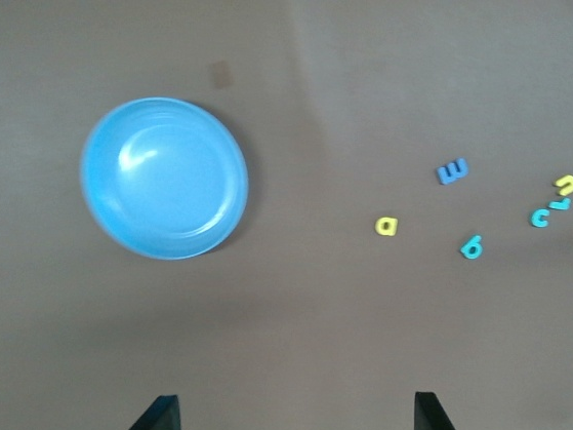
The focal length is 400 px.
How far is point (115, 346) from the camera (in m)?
0.567
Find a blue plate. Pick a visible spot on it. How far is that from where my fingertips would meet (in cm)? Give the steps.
Where the fingertips would meet: at (299, 401), depth ≈ 16.4 cm
Blue plate: at (164, 177), depth ≈ 50.7 cm
Ahead = object depth - fingertip depth = 50.7 - 16.4 = 34.3 cm
Right of the fingertips ≈ -19.4 cm
Down from the fingertips ≈ -15.7 cm
Total distance = sqrt(ahead^2 + right^2 + down^2) = sqrt(34.3^2 + (-19.4)^2 + (-15.7)^2) = 42.4 cm
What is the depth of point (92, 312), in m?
0.552
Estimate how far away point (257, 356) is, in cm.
58.0
